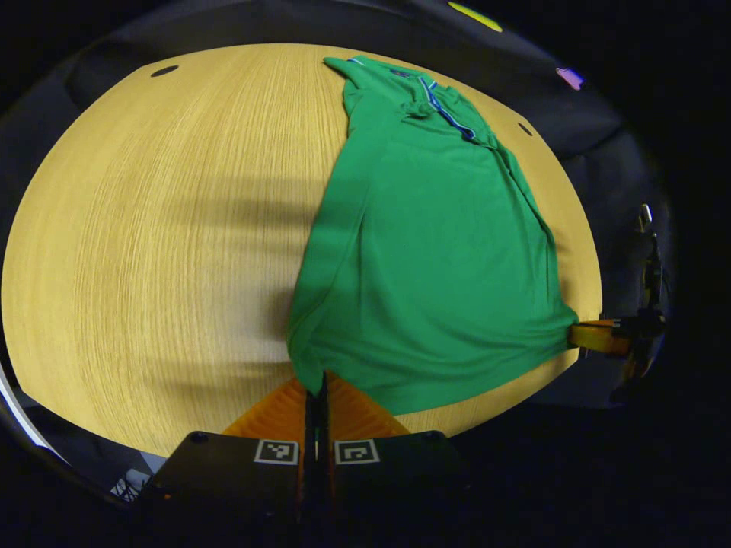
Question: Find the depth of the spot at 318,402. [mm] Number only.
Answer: 113

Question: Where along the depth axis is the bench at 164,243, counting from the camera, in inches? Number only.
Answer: 6.1

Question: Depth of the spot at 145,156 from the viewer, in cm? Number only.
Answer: 15.2

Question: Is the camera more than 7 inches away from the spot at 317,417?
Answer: No.

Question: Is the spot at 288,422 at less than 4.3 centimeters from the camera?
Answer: No.

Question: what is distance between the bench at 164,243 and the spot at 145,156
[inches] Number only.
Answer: 5.4

